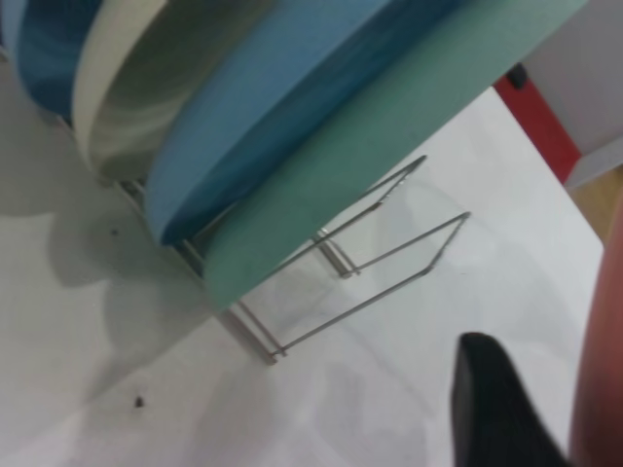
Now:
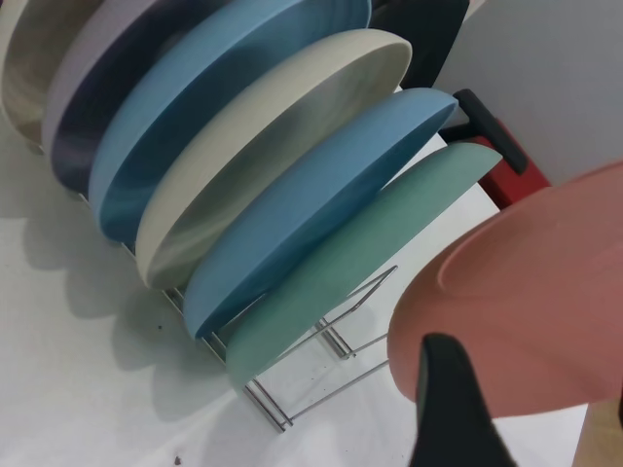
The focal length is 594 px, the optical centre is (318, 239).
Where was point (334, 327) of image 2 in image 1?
[334, 239]
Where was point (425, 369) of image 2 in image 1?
on the gripper
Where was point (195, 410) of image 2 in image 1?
[162, 337]
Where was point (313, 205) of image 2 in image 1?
[335, 40]
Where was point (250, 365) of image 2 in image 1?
[234, 283]
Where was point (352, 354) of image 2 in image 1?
[356, 272]
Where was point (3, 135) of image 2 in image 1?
out of view
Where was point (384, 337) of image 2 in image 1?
[394, 252]
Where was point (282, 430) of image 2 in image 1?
[273, 361]
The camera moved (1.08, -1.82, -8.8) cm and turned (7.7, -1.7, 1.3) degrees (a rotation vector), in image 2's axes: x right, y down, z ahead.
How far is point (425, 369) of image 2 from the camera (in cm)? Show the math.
Same point in image 1: it moves with the camera, so can't triangulate
Estimated depth ≈ 11.2 cm
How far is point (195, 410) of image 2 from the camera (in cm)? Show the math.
Same point in image 1: (162, 337)
Lens distortion: small
With the camera's turn undone = (162, 337) rotated by (-7.7, 1.7, -1.3) degrees = (179, 424)
Shift in x = 179 - 195 = -16 px
Pixels from centre = 179 - 318 = -139 px
Depth = (focal length * move right - pixels from centre * move ahead) / shift = (594 * 1.08 - (-139) * (-8.8)) / (-16) = (641.52 - 1223.2) / (-16) = -581.68 / (-16) = 36.4 cm
